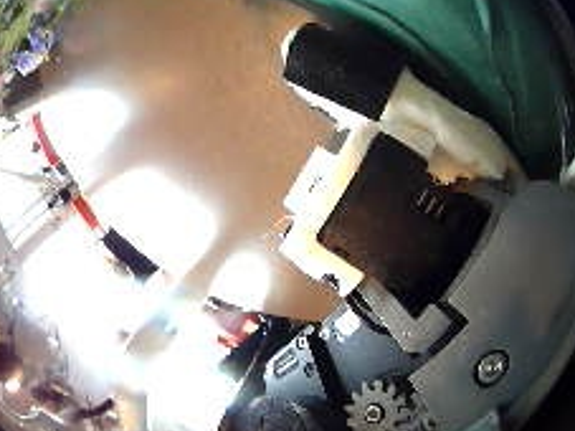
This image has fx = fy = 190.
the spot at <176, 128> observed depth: 7.5cm
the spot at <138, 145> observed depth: 9.4cm
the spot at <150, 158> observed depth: 9.8cm
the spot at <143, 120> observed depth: 7.9cm
